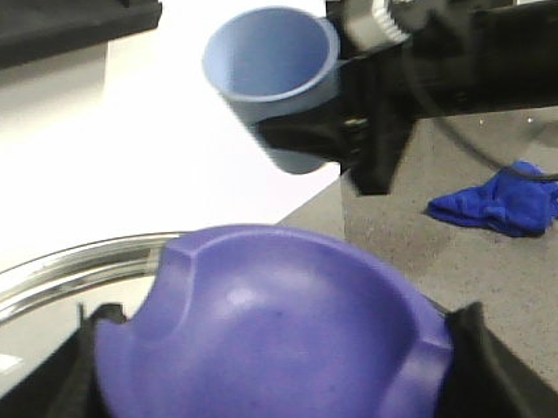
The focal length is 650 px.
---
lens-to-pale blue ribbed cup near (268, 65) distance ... 16.6 inches
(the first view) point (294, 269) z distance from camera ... 5.1 inches
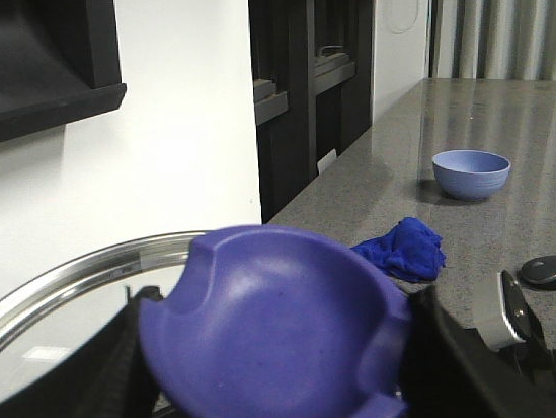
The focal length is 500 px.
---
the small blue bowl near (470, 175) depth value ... 37.0 inches
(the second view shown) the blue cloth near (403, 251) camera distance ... 30.2 inches
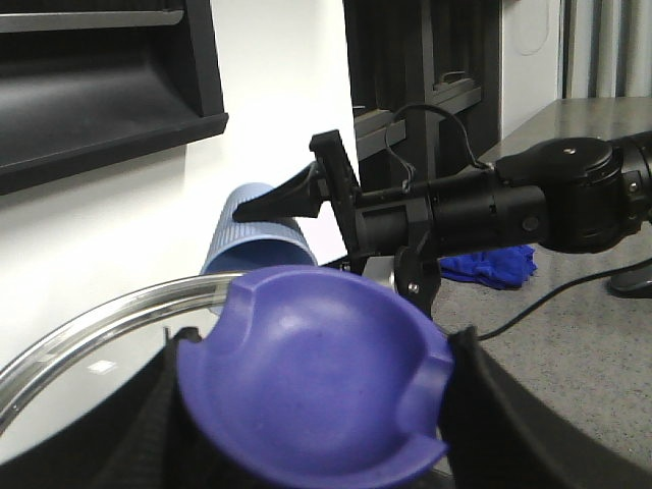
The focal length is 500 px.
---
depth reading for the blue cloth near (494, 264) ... 31.9 inches
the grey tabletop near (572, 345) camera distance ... 25.0 inches
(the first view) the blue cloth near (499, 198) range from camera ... 32.2 inches
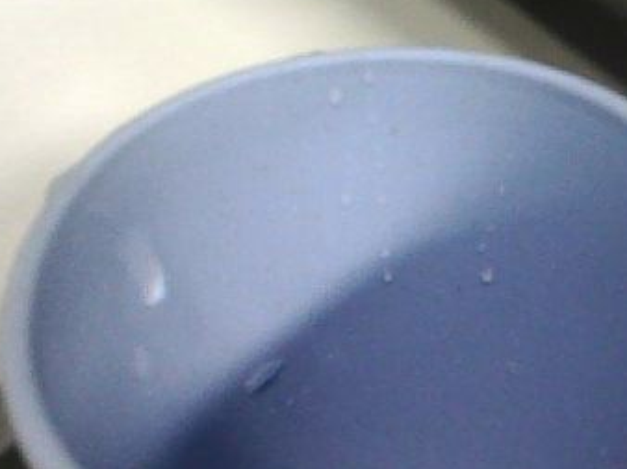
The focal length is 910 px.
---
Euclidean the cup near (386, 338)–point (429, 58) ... 2.0 inches
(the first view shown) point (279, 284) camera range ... 5.0 inches
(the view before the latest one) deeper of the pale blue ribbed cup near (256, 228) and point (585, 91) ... point (585, 91)
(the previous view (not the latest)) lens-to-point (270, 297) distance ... 5.0 inches
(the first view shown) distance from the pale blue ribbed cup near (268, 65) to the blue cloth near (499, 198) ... 19.5 inches
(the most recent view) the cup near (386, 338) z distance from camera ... 6.3 inches
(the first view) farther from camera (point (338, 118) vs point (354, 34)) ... point (338, 118)
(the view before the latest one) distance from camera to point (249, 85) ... 27.2 inches
